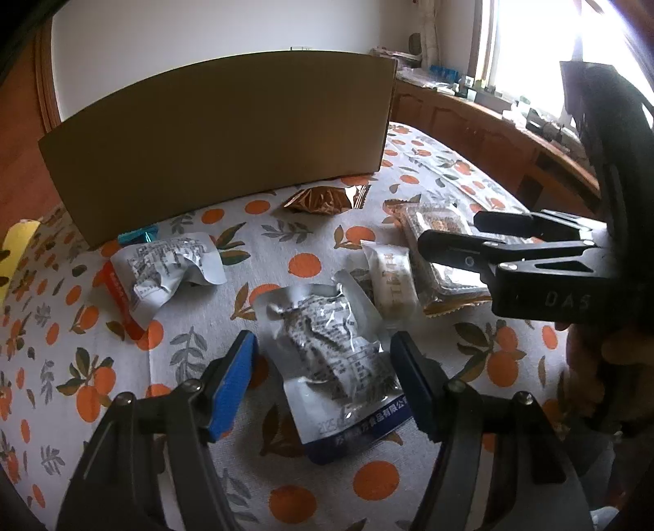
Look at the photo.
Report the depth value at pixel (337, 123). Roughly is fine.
~7 in.
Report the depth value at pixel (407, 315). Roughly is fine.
~5 in.
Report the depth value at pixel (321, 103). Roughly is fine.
~7 in.
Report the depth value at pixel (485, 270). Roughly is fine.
~4 in.
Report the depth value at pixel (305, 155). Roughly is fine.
~8 in.
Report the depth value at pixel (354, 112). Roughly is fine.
~7 in.
